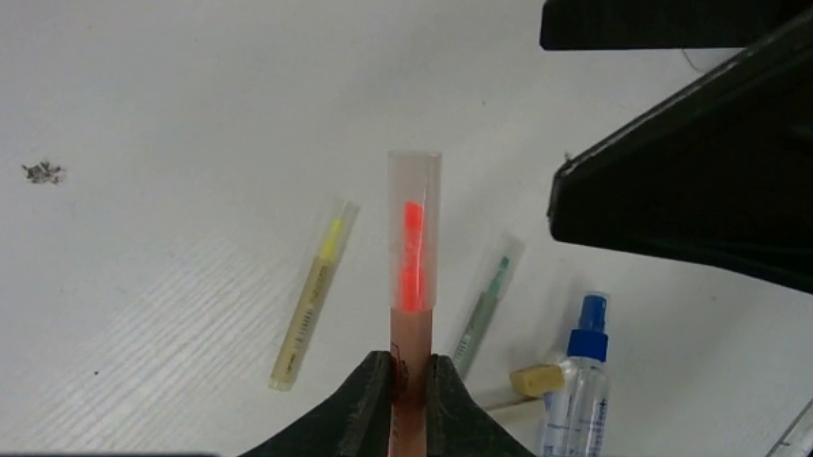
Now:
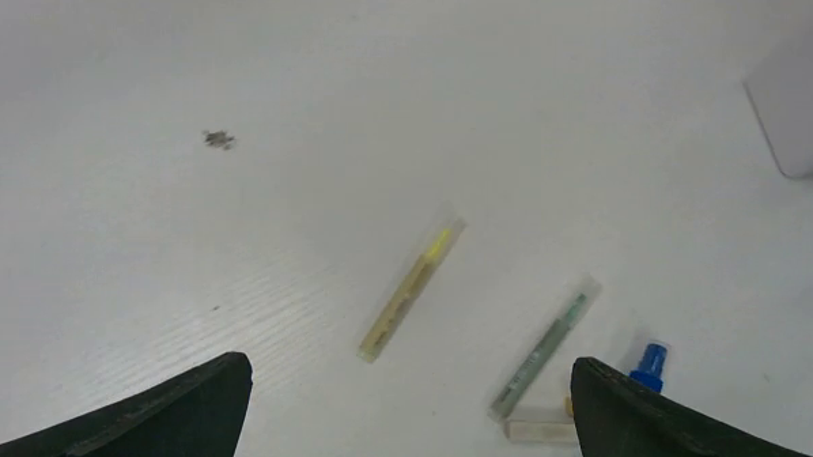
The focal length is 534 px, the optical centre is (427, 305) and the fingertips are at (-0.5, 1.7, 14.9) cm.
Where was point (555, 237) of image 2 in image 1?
[461, 200]
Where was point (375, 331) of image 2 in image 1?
[284, 355]
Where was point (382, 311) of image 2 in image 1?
[287, 331]
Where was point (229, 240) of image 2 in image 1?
[89, 290]
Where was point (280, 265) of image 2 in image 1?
[158, 305]
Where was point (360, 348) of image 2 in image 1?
[272, 378]
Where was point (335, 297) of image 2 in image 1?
[230, 326]
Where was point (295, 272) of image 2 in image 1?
[178, 309]
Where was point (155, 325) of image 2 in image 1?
[29, 411]
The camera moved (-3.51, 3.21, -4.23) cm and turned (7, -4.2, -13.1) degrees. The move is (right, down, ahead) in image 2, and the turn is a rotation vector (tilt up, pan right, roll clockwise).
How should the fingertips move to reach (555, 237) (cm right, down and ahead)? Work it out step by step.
Same point in image 1: (461, 200)
Lens distortion: small
Corrected for the turn = (461, 200) rotated by (-7, 4.2, 13.1) degrees = (515, 280)
Shift in y = 280 − 237 = 43 px
Pixels from centre = 280 − 305 = -25 px
Depth = (focal length × move down − pixels from centre × move ahead) / shift = (534 × 3.21 − (-25) × (-4.23)) / 43 = (1714.14 − 105.75) / 43 = 1608.39 / 43 = 37.4 cm
Right of the camera = (x − centre x) × depth / focal length = (555 − 427) × 37.4 / 534 = 9.0 cm
Down from the camera = (y − centre y) × depth / focal length = (237 − 305) × 37.4 / 534 = -4.8 cm
Offset = (right, down, depth) − fingertips = (9.0, -4.8, 37.4) − (-0.5, 1.7, 14.9) = (9.5, -6.5, 22.5) cm
Between the fingers? no
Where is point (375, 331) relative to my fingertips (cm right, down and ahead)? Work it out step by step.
Same point in image 1: (284, 355)
Lens distortion: small
Corrected for the turn = (284, 355) rotated by (-7, 4.2, 13.1) degrees = (308, 390)
Shift in x = 308 − 375 = -67 px
Pixels from centre = 308 − 427 = -119 px
Depth = (focal length × move right − pixels from centre × move ahead) / shift = (534 × (-3.51) − (-119) × (-4.23)) / (-67) = (-1874.34 − 503.37) / (-67) = -2377.71 / (-67) = 35.5 cm
Right of the camera = (x − centre x) × depth / focal length = (375 − 427) × 35.5 / 534 = -3.5 cm
Down from the camera = (y − centre y) × depth / focal length = (331 − 305) × 35.5 / 534 = 1.7 cm
Offset = (right, down, depth) − fingertips = (-3.5, 1.7, 35.5) − (-0.5, 1.7, 14.9) = (-3.0, 0.0, 20.6) cm
Between the fingers? no
